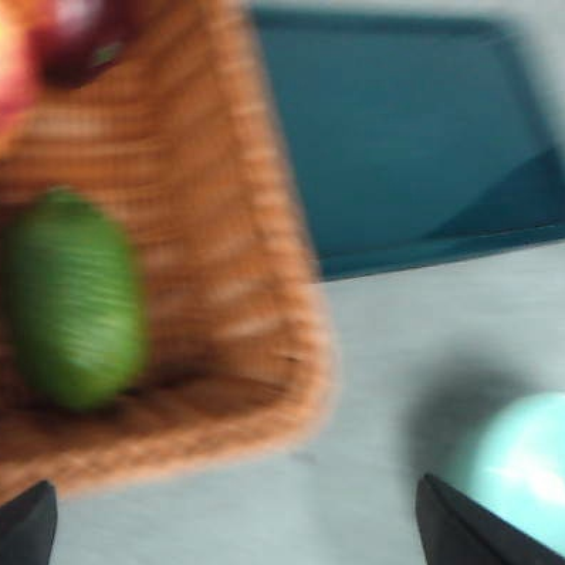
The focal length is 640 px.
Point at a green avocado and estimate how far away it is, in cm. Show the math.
Position in the image: (68, 269)
Endpoints: (51, 191), (96, 406)
Size in pixels = √((96 - 51)² + (406 - 191)²) = 220 px
Real size ≈ 8.6 cm
Depth = focal length · real size / size in pixels = 640 · 8.6 / 220 = 25.0 cm
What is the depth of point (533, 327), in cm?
37.8
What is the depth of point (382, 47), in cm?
38.9
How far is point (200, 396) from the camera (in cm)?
27.7
